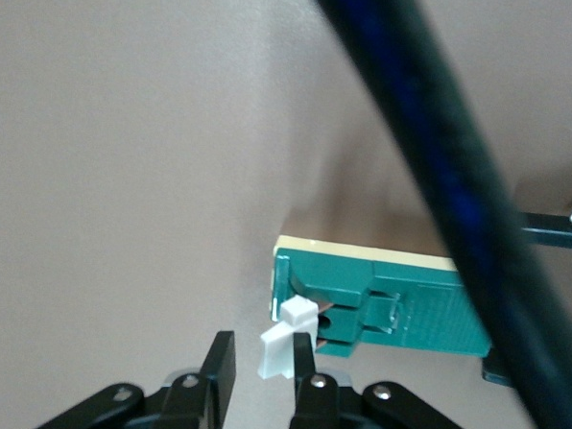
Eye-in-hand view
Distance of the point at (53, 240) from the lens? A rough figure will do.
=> Close to 24 centimeters.
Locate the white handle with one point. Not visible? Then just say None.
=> (283, 341)
